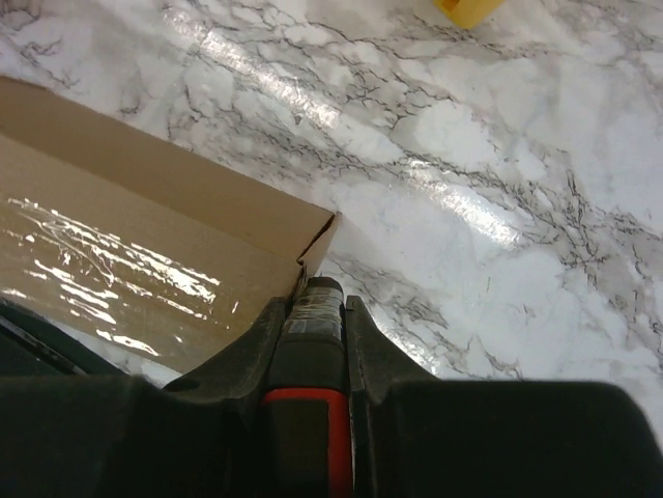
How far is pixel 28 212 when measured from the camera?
155 millimetres

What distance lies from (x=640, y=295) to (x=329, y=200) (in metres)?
0.263

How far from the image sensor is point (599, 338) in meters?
0.334

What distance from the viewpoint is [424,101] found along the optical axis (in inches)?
12.23

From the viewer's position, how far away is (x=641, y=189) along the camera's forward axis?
0.311 m

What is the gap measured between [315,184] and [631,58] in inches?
9.90

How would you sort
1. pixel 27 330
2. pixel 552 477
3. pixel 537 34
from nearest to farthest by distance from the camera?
pixel 552 477 → pixel 537 34 → pixel 27 330

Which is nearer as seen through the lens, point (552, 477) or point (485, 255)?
point (552, 477)

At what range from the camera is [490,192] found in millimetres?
319

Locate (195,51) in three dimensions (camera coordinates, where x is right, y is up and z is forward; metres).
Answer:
(-0.109, 0.156, 0.316)

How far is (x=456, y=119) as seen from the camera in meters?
0.311

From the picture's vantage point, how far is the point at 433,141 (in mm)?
316

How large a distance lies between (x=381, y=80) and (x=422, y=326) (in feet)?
0.656

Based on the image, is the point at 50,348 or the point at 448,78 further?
the point at 50,348

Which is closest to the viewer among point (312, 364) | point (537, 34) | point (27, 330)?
point (312, 364)

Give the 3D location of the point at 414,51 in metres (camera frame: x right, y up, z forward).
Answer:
(0.061, 0.150, 0.305)

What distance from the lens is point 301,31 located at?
30.8cm

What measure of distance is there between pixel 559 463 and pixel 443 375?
0.337 meters

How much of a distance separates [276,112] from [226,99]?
0.041 m

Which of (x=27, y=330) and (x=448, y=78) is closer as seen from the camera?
(x=448, y=78)

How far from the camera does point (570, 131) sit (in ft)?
1.008

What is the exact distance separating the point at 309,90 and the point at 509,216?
0.609ft

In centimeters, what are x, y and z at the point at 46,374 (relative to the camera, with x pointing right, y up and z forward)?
(-27.3, -11.6, 38.0)
